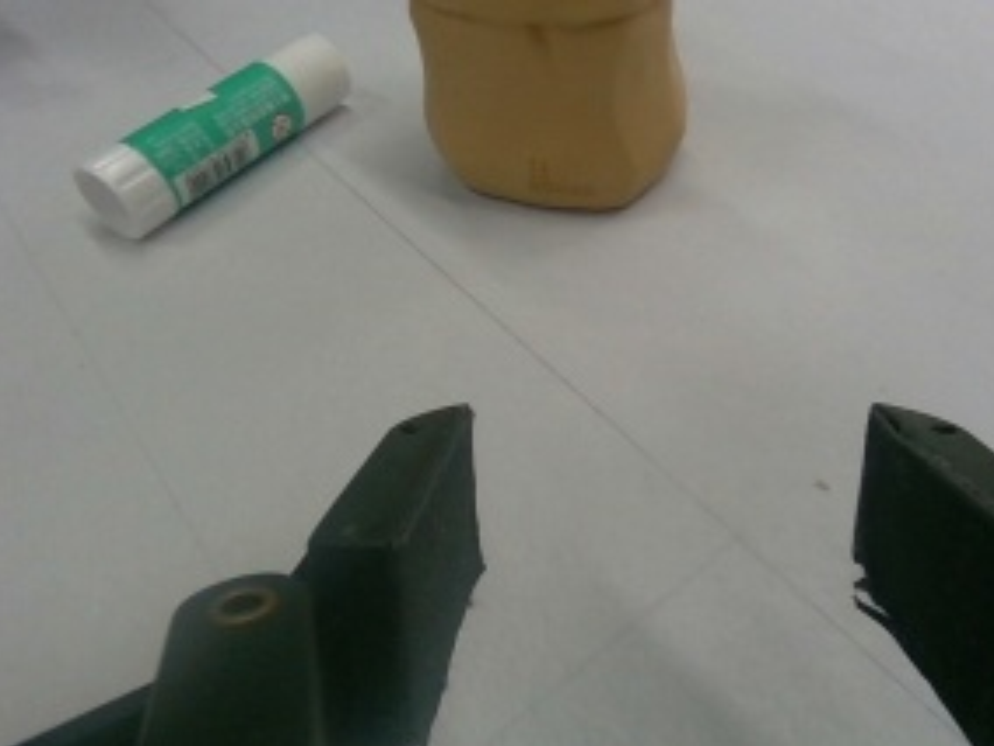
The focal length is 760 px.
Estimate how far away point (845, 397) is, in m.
0.194
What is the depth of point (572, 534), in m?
0.169
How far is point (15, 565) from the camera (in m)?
0.166
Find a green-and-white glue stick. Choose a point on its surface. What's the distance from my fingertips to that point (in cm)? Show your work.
Where the fingertips would meet: at (660, 464), depth ~ 11.2 cm
Green-and-white glue stick: at (176, 159), depth ~ 22.8 cm
Forward = object depth - fingertip depth = 22.8 - 11.2 = 11.6 cm
Right of the fingertips ~ -13.7 cm
Down from the fingertips ~ -8.5 cm
Distance = sqrt(forward**2 + right**2 + down**2) = sqrt(11.6**2 + (-13.7)**2 + (-8.5)**2) = 19.9 cm
